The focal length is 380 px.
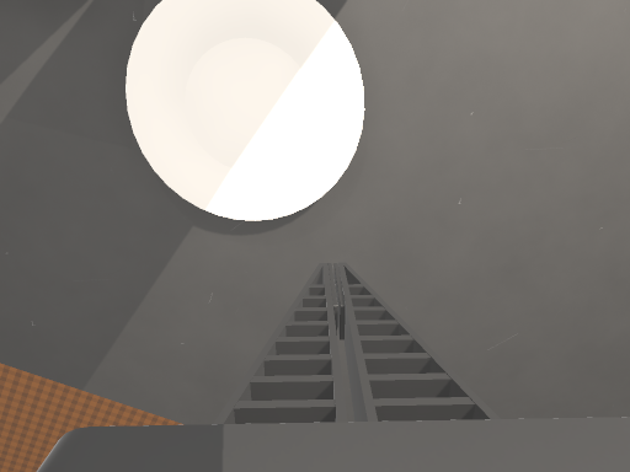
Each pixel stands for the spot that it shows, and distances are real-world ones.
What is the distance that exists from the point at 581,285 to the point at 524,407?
0.529 ft

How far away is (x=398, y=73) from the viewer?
0.293m

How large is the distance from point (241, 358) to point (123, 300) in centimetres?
12.8

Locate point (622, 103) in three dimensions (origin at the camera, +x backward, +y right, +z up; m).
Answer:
(-0.310, 0.250, 0.108)

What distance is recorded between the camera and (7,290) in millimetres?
348

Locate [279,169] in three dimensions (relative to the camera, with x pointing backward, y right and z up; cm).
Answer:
(-31.2, -2.9, 5.5)

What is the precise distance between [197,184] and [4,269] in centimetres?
20.0

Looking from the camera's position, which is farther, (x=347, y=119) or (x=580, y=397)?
(x=580, y=397)

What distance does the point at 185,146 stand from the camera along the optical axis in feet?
0.979

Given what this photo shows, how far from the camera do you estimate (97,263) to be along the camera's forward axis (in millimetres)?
342

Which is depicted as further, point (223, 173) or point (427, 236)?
point (427, 236)

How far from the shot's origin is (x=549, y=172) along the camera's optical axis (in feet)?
1.080

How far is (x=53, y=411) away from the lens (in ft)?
4.443

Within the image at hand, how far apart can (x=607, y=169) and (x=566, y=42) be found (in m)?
0.116

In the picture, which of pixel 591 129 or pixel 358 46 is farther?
pixel 591 129

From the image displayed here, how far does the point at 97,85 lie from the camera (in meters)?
0.286

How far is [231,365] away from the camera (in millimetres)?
394
